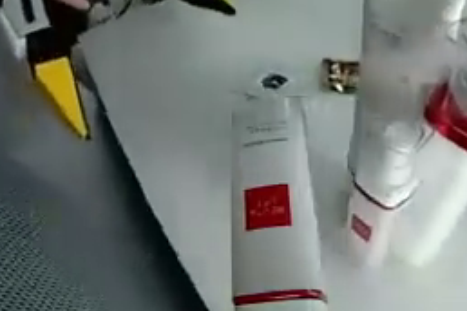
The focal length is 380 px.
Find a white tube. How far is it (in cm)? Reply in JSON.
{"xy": [279, 297], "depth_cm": 10.7}
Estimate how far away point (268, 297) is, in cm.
10.7
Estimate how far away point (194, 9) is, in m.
0.502
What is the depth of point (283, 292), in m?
0.107
